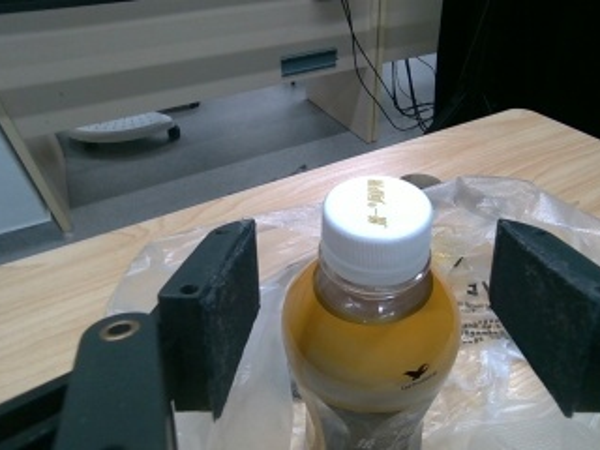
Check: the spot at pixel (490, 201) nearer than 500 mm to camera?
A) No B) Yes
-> B)
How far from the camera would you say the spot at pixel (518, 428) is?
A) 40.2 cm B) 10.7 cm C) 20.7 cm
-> C)
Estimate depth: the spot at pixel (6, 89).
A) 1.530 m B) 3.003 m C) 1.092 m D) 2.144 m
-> C)
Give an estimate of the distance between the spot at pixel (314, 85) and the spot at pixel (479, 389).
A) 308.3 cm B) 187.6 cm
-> B)
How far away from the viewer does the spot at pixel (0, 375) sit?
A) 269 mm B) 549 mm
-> A)
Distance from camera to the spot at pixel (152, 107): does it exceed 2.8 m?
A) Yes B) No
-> B)
